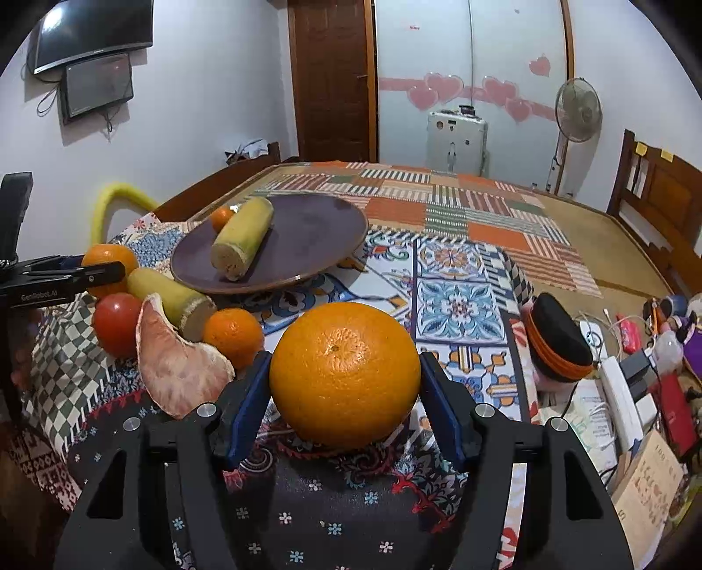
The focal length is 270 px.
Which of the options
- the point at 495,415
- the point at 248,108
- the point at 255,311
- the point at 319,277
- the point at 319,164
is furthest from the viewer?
the point at 248,108

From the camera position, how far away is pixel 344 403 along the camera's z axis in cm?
8.5

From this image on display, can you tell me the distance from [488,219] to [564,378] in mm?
609

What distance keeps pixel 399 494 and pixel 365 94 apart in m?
2.788

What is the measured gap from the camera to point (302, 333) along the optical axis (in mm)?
103

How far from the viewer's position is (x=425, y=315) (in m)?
0.185

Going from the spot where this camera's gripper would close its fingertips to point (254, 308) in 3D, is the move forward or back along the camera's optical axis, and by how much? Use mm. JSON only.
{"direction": "forward", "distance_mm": 68}

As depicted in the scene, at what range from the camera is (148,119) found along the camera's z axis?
3.166 feet

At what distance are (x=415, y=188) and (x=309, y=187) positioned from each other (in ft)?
1.297

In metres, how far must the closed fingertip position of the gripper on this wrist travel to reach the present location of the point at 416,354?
0.039

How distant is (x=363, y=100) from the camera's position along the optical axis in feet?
6.955

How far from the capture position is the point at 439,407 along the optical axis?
8.1 cm

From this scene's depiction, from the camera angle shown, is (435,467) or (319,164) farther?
(319,164)

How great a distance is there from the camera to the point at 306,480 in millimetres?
103

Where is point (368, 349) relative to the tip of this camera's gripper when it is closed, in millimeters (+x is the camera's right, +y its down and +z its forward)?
(8, -16, -36)

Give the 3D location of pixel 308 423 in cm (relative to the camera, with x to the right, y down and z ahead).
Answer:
(-1.2, 4.7, 8.7)

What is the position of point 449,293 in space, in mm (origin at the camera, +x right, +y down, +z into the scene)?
(84, 2, 201)

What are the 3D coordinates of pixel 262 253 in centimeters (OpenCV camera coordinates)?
(-7.4, -3.5, 24.3)

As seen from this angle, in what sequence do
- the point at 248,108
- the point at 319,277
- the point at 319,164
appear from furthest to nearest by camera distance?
the point at 248,108
the point at 319,164
the point at 319,277

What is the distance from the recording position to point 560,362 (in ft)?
0.802

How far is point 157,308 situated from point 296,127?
293.0cm

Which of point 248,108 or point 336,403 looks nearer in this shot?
point 336,403

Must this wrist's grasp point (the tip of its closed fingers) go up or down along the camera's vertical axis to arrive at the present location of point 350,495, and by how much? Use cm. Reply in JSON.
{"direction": "down", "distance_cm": 5.6}

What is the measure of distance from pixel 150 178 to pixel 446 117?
1745 millimetres

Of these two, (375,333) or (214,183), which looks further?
(214,183)

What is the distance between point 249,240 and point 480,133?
1.637 meters

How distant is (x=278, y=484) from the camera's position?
10.1 centimetres
